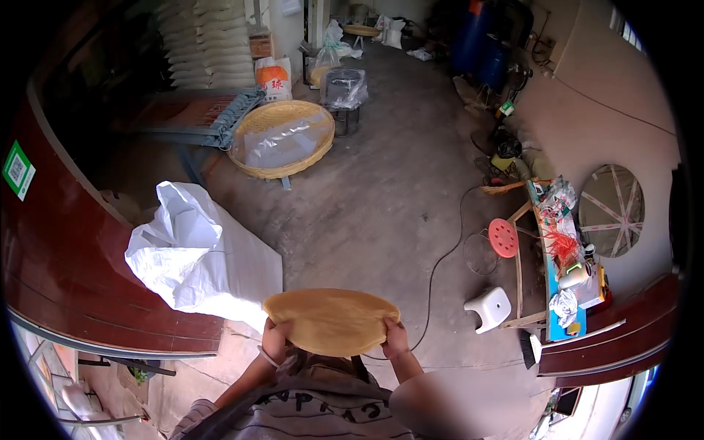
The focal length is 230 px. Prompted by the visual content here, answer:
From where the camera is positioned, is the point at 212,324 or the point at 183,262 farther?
the point at 212,324

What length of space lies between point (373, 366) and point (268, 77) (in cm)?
253.3

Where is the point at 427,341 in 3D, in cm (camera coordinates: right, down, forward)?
(55.5, 78.9, 127.2)

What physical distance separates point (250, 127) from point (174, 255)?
142.1cm

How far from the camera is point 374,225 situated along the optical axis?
1619 mm

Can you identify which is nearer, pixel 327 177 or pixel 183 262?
pixel 183 262

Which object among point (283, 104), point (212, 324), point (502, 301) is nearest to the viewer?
point (212, 324)

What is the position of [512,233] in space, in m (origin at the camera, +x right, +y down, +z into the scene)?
(1.257, 0.089, 1.337)

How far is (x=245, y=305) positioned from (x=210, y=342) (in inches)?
16.52

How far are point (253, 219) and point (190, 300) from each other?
3.421 feet

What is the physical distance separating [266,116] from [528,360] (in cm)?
305.7

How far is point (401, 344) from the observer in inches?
17.14

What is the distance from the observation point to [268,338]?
15.78 inches

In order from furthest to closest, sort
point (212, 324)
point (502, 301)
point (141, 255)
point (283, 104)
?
point (283, 104) > point (502, 301) > point (212, 324) > point (141, 255)

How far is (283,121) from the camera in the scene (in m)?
1.618

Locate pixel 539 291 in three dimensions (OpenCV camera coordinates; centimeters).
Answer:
(192.6, 68.4, 152.0)

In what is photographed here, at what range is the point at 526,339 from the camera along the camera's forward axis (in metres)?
1.163

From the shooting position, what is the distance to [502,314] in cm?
117.0

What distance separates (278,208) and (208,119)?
0.872m

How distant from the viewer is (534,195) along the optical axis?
4.090 feet

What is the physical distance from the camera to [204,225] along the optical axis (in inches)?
25.66

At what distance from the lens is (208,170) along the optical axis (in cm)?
170.7

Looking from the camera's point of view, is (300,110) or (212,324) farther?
(300,110)
